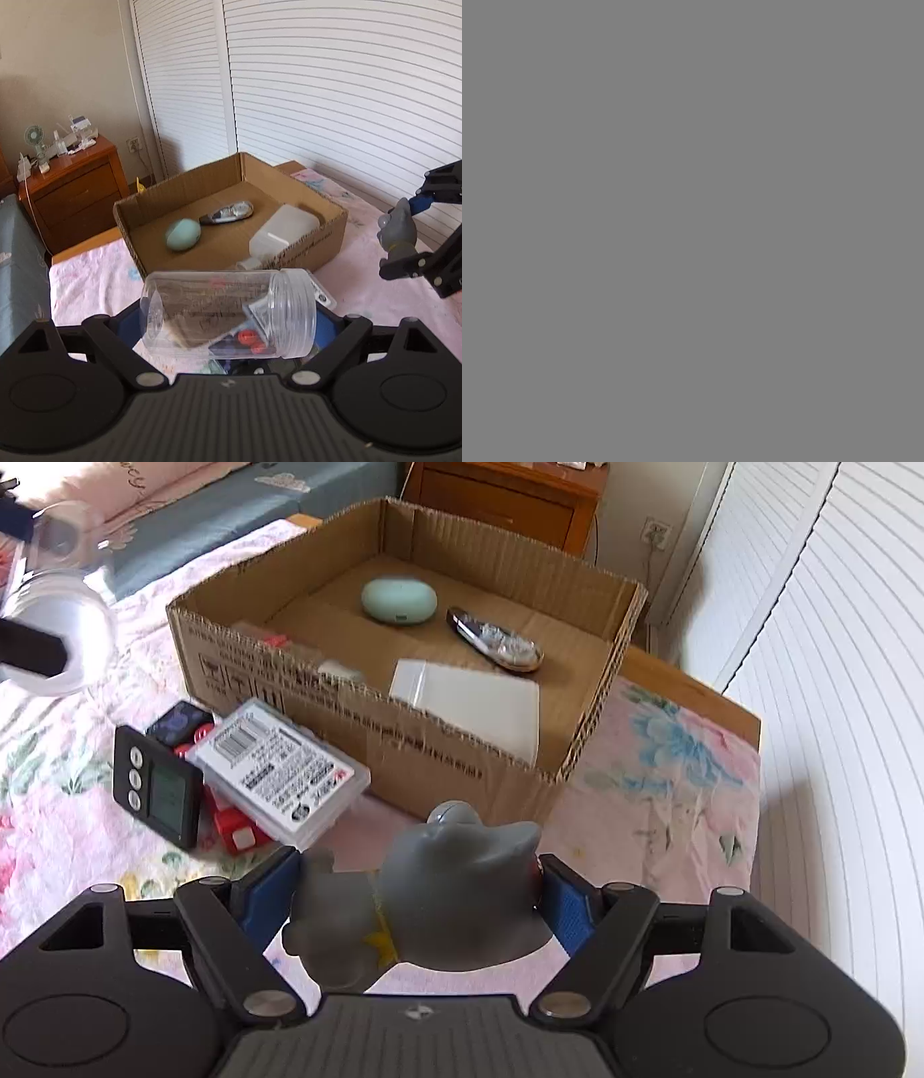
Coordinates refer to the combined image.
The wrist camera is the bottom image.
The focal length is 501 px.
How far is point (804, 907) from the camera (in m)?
0.33
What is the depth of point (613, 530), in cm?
135.8
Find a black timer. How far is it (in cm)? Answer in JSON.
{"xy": [158, 786], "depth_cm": 24.2}
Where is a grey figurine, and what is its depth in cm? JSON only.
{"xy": [429, 901], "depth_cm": 11.2}
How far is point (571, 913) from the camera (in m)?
0.10
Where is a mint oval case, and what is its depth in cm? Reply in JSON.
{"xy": [399, 599], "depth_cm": 36.9}
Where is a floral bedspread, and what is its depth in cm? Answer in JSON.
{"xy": [0, 794], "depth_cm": 25.1}
